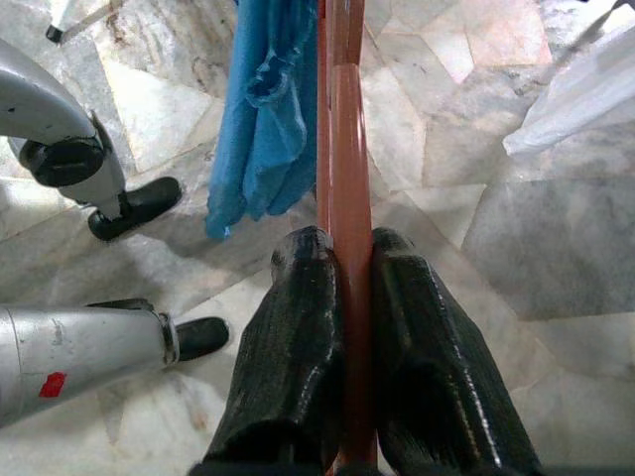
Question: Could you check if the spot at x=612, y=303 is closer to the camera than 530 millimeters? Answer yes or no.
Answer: no

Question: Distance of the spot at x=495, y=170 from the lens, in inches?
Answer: 33.3 inches

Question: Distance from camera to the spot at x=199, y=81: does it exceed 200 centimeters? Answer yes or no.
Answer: no

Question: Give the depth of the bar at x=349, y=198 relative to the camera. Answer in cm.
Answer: 9.0 centimeters

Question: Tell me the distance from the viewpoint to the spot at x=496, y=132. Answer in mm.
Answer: 866 millimeters

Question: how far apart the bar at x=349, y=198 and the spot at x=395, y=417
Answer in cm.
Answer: 4.6 centimeters

